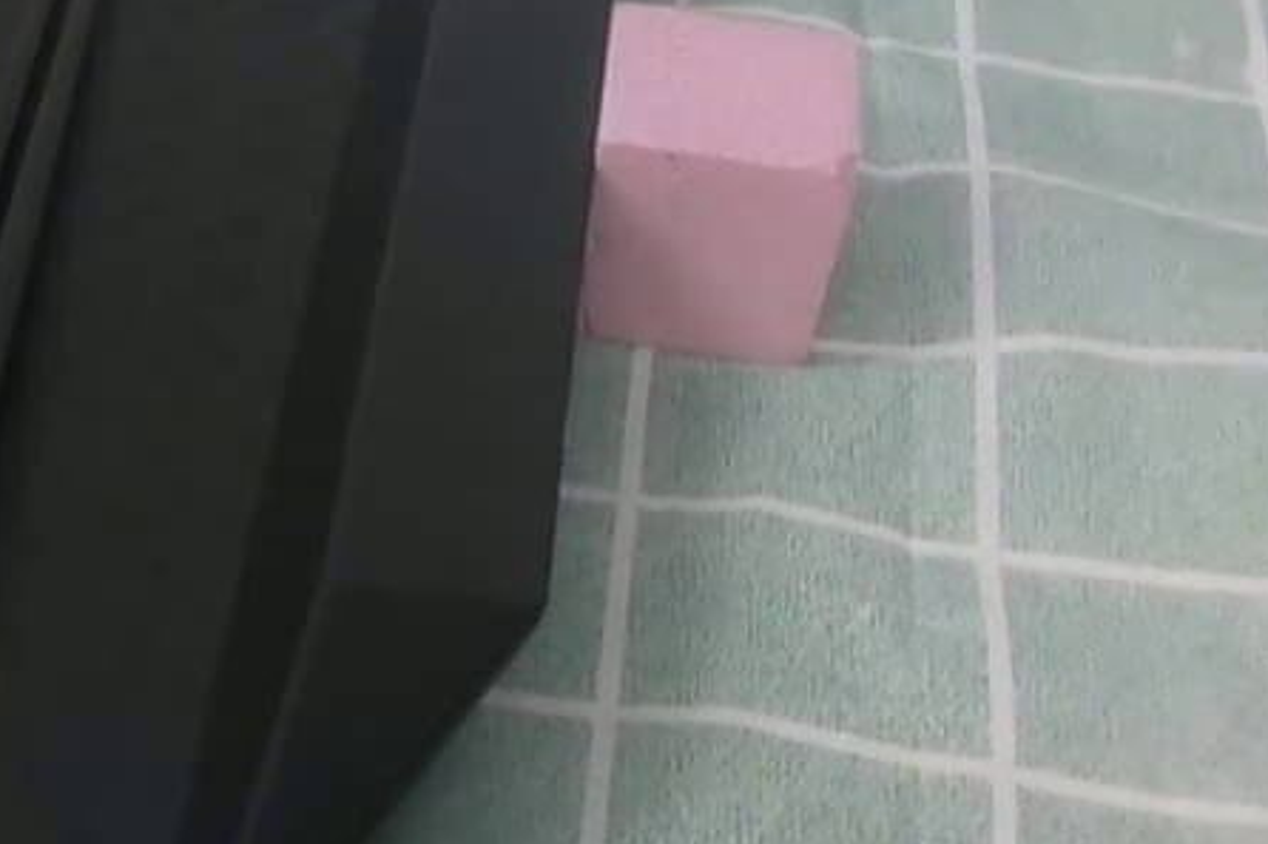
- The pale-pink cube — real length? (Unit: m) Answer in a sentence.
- I'd say 0.05m.
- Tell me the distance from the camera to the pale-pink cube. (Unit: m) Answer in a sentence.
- Its depth is about 0.35m.
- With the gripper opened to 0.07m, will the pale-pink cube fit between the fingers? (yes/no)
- yes
